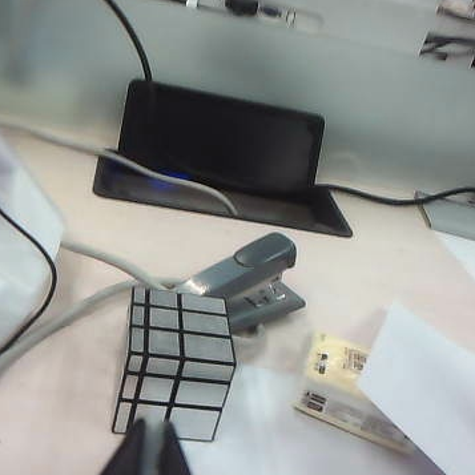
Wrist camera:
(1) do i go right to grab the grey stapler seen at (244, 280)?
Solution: Yes
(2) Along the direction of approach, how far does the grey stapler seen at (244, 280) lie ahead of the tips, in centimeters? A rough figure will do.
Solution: 26
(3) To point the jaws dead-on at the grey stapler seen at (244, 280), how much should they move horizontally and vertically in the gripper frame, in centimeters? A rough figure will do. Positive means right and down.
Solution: 3, 17
